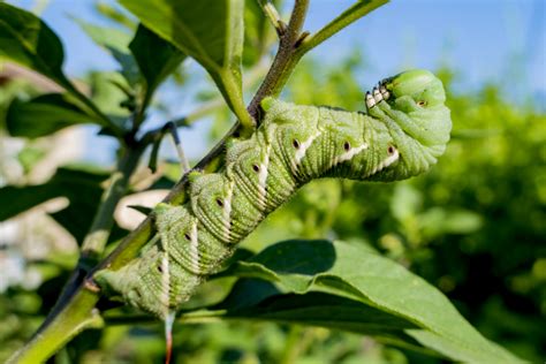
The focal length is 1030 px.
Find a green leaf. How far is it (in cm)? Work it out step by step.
Pixel: (45, 115)
Endpoints: (6, 120), (100, 120)
Apparent size = 100 - 6 = 94 px
Physical size ≈ 2.3 cm
Distance = focal length * physical size / apparent size = 1030 * 2.3 / 94 = 25.2 cm
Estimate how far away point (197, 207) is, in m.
0.21
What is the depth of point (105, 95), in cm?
28.1
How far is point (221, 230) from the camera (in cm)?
22.0
